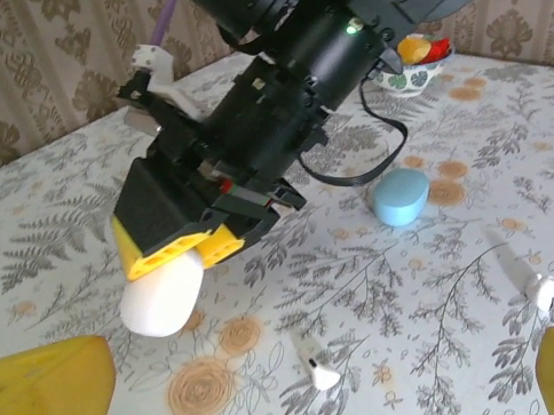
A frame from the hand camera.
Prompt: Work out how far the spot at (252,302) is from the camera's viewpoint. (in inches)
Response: I'd estimate 12.8 inches.

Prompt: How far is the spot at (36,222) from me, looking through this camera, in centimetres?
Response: I'd say 43.7 centimetres.

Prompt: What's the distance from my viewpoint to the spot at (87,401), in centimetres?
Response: 8.5 centimetres.

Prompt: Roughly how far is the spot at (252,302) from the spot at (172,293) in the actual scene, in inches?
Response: The distance is about 3.0 inches.

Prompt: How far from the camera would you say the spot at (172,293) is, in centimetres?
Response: 26.6 centimetres from the camera.

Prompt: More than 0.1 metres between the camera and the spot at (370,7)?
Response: yes

